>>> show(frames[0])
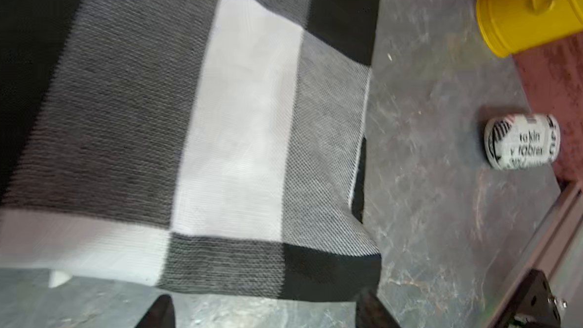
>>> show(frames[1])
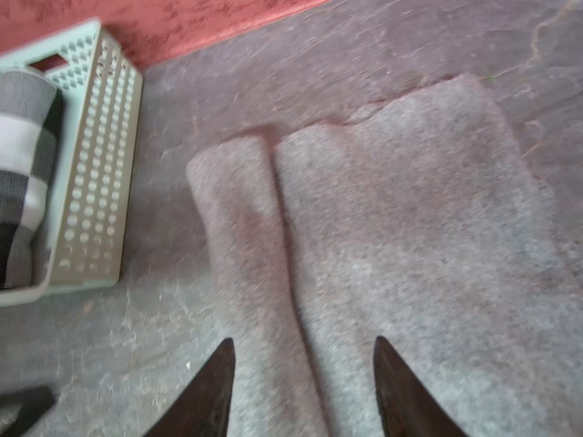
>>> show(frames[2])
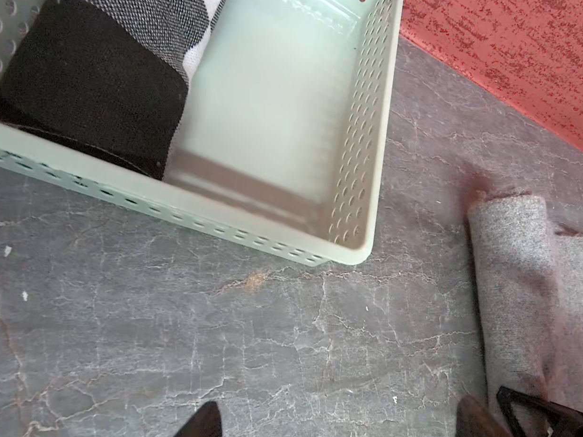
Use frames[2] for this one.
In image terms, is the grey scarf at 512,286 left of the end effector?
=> Nope.
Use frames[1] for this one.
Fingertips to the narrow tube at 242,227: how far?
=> 14.9 cm.
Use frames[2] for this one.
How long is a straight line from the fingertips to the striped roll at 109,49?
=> 23.0 cm.
